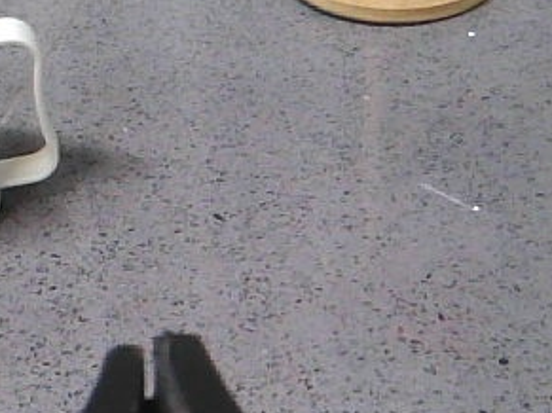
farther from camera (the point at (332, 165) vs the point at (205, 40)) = point at (205, 40)
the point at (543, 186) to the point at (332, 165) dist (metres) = 0.09
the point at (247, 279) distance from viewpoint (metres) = 0.37
